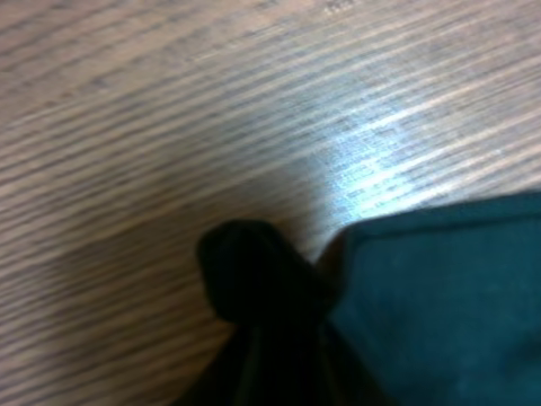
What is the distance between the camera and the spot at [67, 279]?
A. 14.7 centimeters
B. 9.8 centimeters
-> B
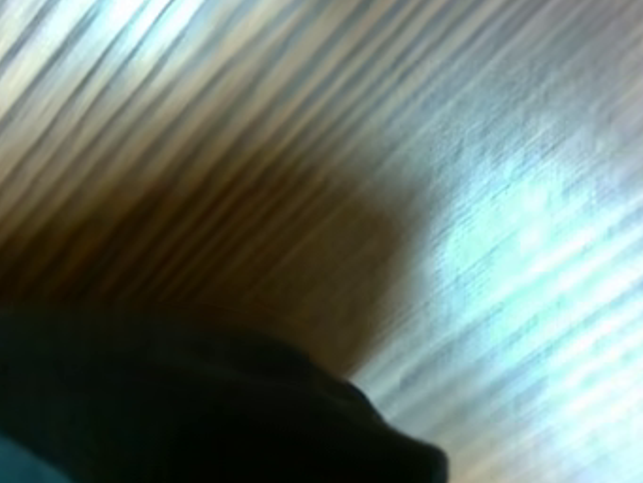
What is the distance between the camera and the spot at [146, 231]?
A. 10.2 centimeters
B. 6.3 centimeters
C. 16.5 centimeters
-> C
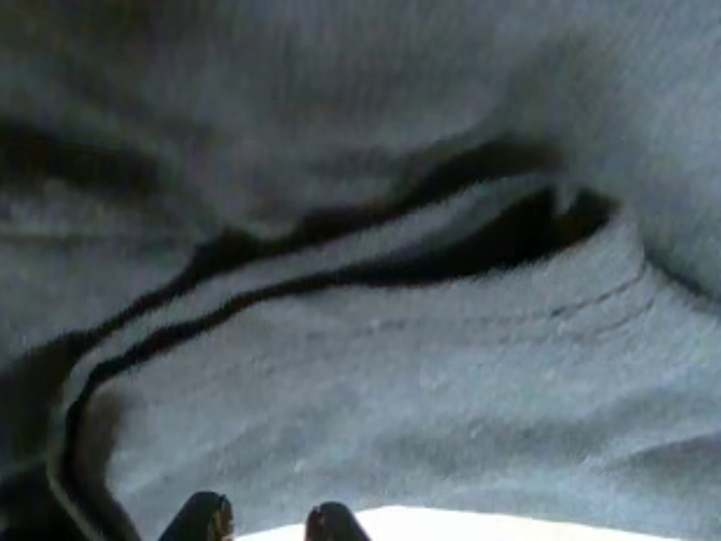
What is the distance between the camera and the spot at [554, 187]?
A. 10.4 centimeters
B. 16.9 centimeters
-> A
